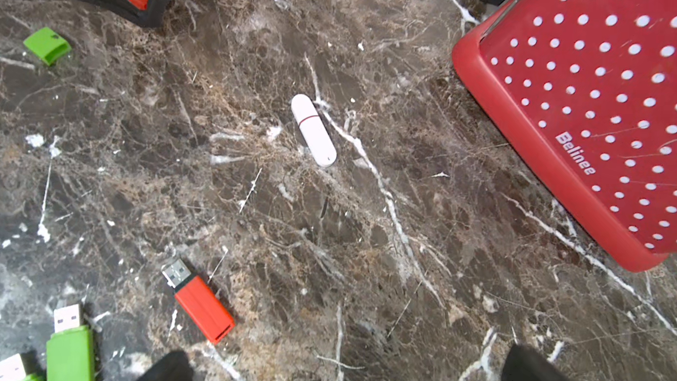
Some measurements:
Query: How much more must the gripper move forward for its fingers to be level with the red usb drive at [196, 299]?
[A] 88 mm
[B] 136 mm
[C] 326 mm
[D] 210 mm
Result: [A] 88 mm
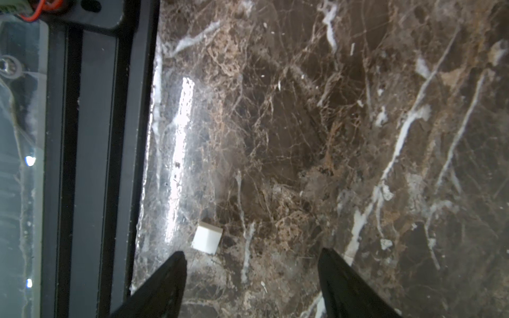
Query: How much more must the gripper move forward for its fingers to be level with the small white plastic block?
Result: 26 mm.
